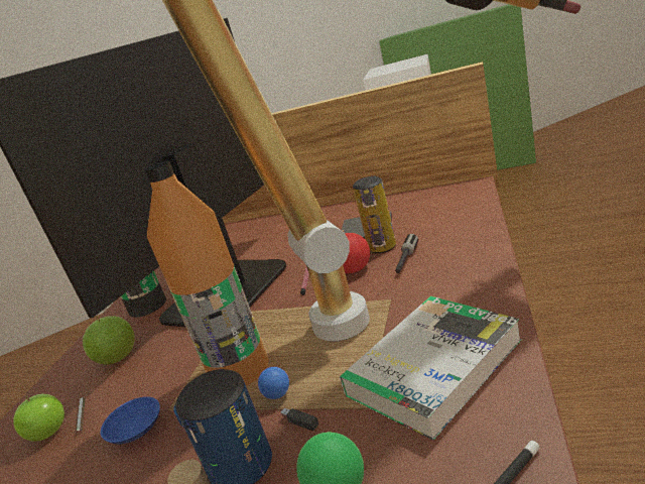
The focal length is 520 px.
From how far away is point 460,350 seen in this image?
61.4 cm

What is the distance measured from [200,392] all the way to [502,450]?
12.06 inches

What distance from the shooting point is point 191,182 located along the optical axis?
0.86 meters

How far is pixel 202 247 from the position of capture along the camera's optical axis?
2.057 feet

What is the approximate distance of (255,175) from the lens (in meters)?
1.06

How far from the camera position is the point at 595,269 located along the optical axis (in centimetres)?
214.2

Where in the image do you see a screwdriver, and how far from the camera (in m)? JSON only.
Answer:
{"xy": [406, 250], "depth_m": 0.909}

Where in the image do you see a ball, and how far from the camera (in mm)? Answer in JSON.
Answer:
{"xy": [273, 382], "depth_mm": 646}

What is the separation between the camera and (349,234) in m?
0.91

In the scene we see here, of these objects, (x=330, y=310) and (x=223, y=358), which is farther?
(x=330, y=310)

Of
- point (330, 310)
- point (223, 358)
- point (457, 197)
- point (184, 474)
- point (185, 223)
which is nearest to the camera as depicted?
point (184, 474)

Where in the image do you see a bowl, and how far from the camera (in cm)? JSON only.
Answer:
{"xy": [130, 420], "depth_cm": 69.7}

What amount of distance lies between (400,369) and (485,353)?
0.317 ft

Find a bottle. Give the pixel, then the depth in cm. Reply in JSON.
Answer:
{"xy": [203, 277], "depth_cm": 63.7}

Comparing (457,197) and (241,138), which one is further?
(457,197)

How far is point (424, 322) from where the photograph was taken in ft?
2.23

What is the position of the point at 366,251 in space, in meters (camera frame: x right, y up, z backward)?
(0.074, -0.016, -0.894)

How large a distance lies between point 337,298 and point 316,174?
0.55m

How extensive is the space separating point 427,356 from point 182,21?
46.7 cm

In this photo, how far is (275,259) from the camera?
40.36 inches

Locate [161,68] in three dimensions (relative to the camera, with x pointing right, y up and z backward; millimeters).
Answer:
(-261, 282, -841)
